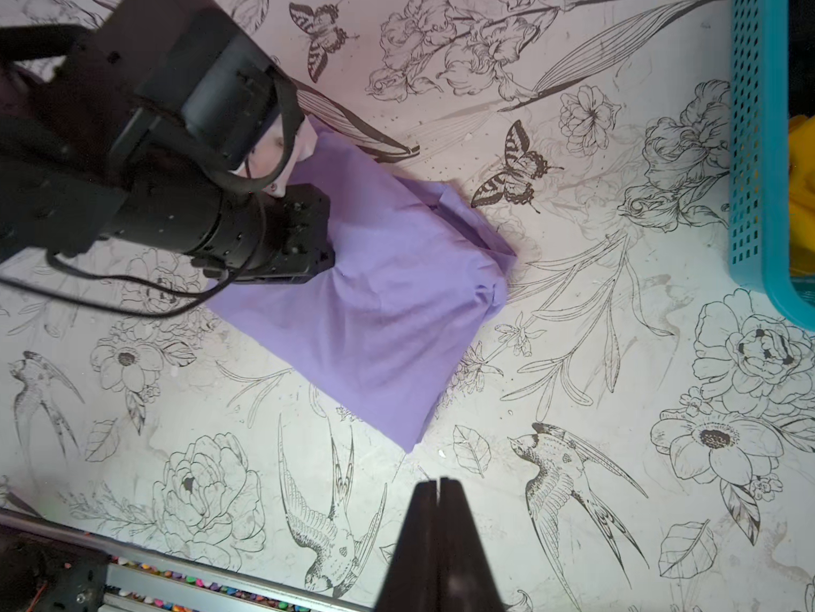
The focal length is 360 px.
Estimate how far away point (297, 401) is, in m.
0.377
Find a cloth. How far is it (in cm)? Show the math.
Location: (376, 329)
Opposite edges: (304, 376), (426, 182)
Size in the image = √((426 − 304)² + (376 − 182)²) = 229 px
Physical size ≈ 22.2 cm
Depth = focal length × physical size / size in the image = 360 × 22.2 / 229 = 34.9 cm
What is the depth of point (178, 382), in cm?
40.3
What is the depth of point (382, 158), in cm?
37.9
